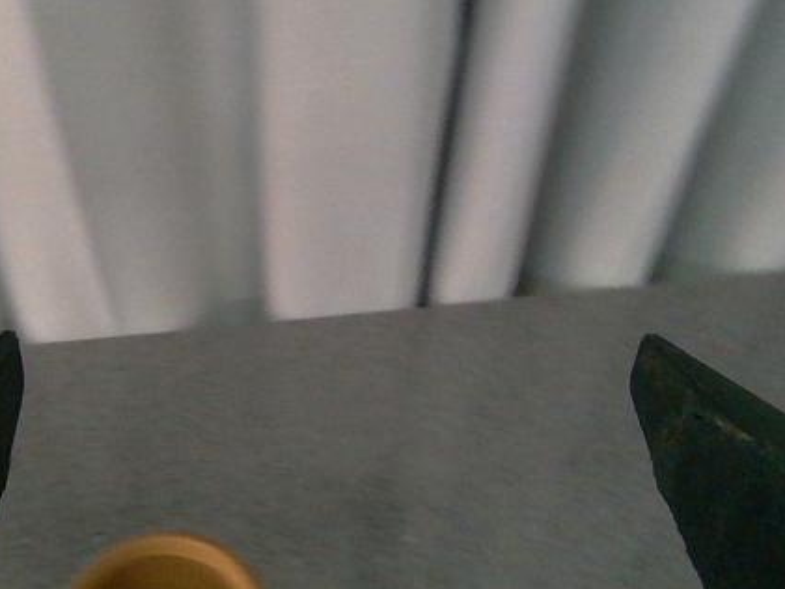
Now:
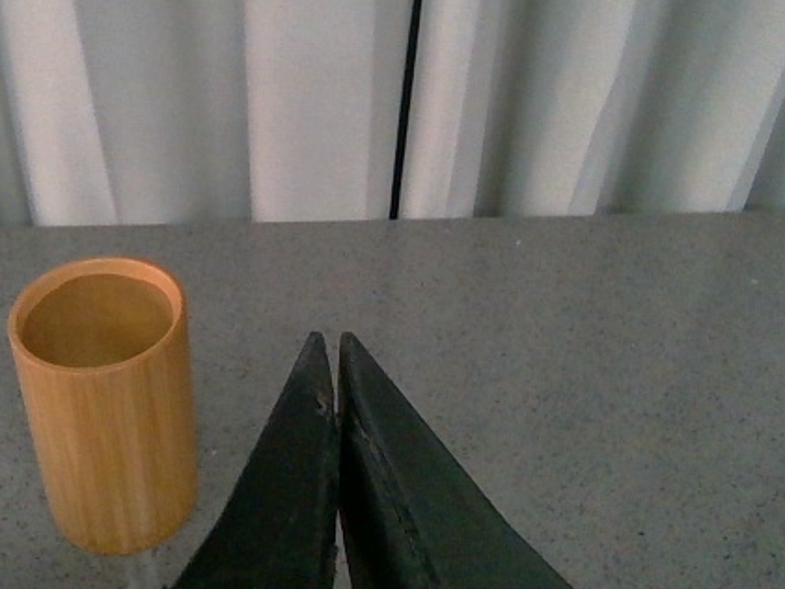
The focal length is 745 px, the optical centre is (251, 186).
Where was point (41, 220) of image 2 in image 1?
[28, 337]
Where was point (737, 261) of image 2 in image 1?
out of view
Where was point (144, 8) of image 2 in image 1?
[138, 111]
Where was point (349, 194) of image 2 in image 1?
[379, 284]
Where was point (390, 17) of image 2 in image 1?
[430, 102]
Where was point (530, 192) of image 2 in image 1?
[574, 263]
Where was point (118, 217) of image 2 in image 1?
[117, 327]
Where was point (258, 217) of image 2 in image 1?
[276, 313]
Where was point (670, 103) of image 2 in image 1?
[724, 153]
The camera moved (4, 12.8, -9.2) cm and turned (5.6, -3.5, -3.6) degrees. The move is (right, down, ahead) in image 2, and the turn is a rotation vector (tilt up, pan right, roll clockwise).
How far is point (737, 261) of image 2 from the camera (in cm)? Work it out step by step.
In image 1: out of view, so can't triangulate
Depth by eye ≈ 59.0 cm
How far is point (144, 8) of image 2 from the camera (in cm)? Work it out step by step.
In image 1: (138, 111)
Lens distortion: small
Corrected for the turn = (138, 111) rotated by (-5.6, 3.5, 3.6) degrees = (187, 179)
Parallax in y = 179 - 8 = 171 px
Pixels from centre = 179 - 186 = -7 px
Depth = (focal length * move down - pixels from centre * move ahead) / parallax = (745 * 12.8 - (-7) * (-9.2)) / 171 = (9536 - 64.4) / 171 = 9471.6 / 171 = 55.4 cm
